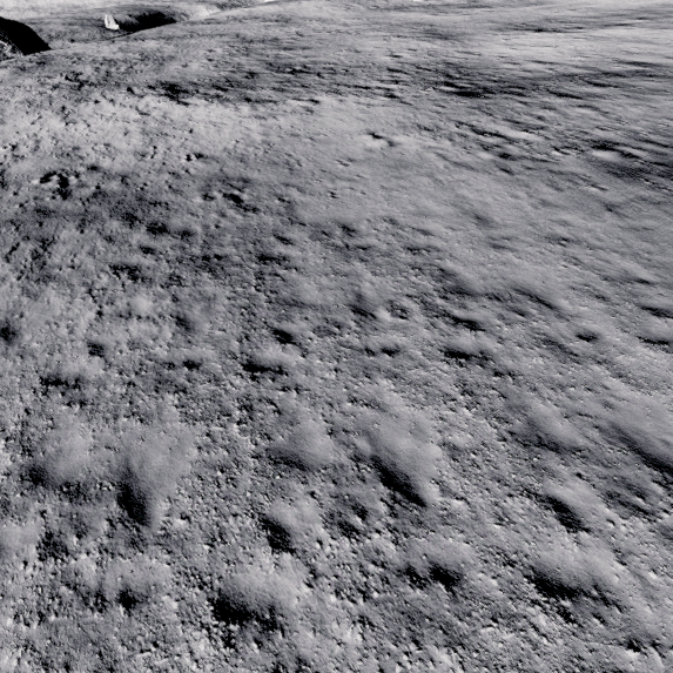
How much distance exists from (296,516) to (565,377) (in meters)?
5.59

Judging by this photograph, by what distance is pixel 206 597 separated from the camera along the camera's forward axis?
185 inches

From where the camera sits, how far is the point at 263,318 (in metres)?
8.67

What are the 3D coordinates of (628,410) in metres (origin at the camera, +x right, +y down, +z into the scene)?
(5.10, 1.31, 6.75)

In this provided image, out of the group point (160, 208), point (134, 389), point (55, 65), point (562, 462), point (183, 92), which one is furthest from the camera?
point (55, 65)

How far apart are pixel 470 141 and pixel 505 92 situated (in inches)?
369

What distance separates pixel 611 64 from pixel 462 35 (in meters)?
16.6

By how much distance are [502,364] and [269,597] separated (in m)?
5.74

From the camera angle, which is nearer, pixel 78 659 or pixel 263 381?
pixel 78 659

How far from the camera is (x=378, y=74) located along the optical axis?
28.0m

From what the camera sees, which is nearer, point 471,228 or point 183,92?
point 471,228

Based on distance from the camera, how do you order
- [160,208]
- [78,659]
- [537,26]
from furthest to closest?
[537,26] → [160,208] → [78,659]

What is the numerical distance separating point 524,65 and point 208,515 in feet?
117

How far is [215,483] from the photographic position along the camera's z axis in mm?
5812

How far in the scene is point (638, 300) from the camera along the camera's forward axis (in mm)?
8937

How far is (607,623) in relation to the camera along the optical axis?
454 centimetres

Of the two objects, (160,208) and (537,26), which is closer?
(160,208)

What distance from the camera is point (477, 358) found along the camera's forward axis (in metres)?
7.68

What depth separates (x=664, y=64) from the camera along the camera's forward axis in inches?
1056

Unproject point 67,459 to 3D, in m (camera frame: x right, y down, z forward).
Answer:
(-4.56, 2.09, 6.11)

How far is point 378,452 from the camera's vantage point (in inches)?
243

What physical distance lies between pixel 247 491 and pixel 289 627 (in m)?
1.88

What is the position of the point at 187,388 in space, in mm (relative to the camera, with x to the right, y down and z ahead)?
(-2929, 1022, 7209)
